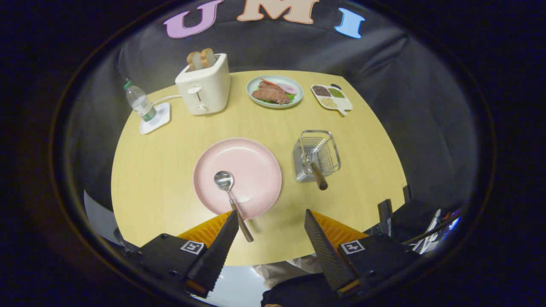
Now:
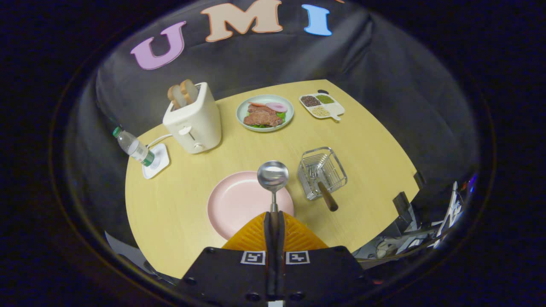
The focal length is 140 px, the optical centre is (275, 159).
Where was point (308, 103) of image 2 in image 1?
[318, 92]
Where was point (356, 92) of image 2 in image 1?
[368, 96]
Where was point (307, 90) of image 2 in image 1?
[321, 81]
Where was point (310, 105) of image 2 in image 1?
[320, 94]
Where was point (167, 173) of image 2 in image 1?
[164, 130]
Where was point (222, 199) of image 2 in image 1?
[211, 162]
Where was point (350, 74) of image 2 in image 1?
[367, 77]
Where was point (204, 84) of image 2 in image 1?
[223, 55]
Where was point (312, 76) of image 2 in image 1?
[329, 71]
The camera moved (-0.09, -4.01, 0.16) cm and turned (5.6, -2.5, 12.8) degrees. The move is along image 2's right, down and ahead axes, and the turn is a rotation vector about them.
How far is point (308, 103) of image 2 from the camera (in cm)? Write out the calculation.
Match in image 1: (318, 92)
Lens distortion: too large to triangulate
Depth by eye ~ 51.4 cm
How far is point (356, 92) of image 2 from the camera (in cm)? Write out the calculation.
Match in image 1: (368, 96)
Lens distortion: too large to triangulate
Depth by eye ~ 80.7 cm
